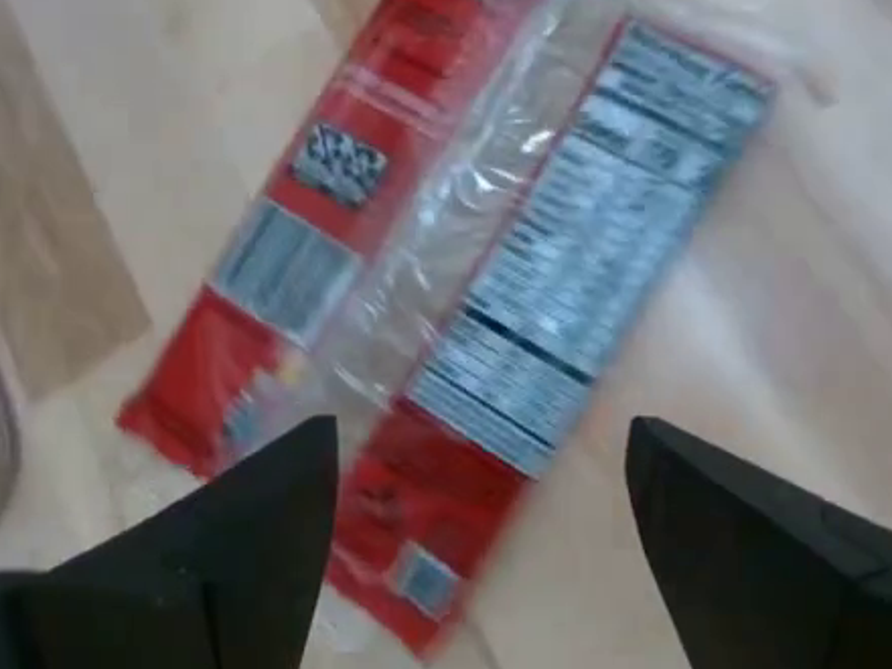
How far must the arm move sideways so the gripper is aligned with the loose popcorn bag at 449,290?
Left by 0.5 cm
Is the loose popcorn bag at 449,290 still farther away than 10 cm along the line the tool tip is pointing? Write 1 for yes and 0 for no.
0
